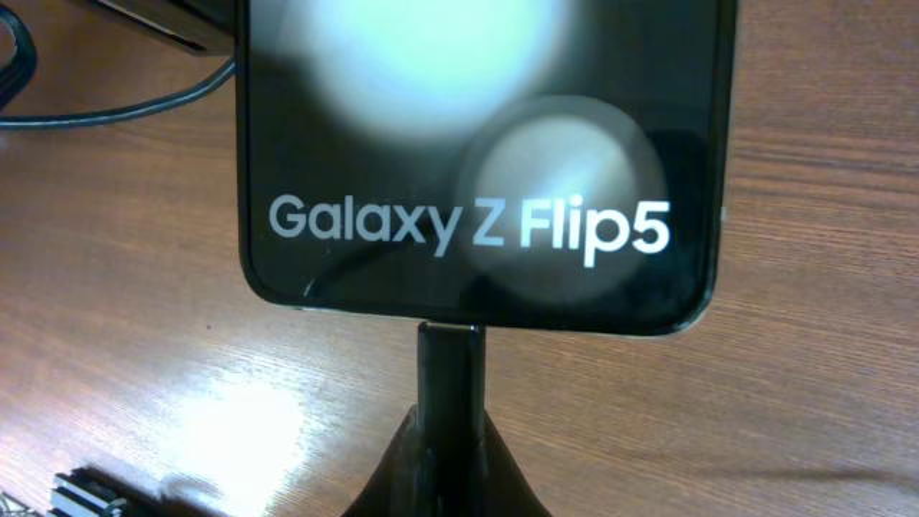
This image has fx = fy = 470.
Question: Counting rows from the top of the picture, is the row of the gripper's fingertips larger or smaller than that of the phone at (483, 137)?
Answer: larger

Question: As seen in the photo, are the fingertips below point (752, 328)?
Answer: yes

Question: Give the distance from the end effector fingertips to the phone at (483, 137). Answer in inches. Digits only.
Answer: 2.3

